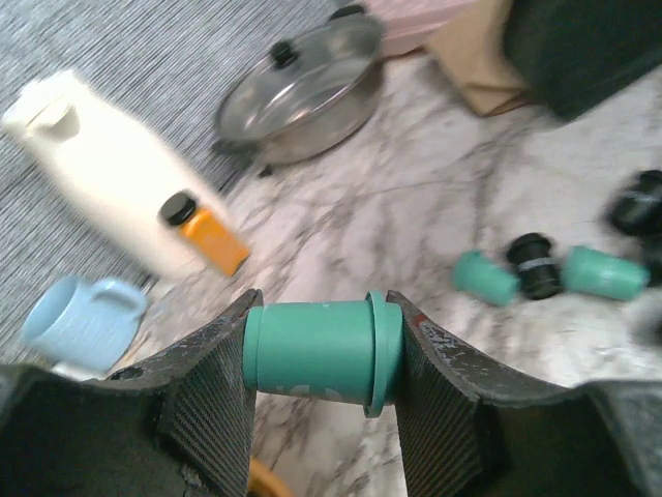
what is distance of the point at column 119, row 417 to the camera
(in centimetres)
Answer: ~5.0 cm.
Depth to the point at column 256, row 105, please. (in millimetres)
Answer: ~650 mm.
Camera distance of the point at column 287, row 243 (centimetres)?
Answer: ~47.8 cm.
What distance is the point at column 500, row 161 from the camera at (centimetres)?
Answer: ~39.6 cm.
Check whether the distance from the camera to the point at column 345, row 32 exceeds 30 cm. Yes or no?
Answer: Yes.
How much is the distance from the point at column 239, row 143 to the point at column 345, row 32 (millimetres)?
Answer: ~255 mm.
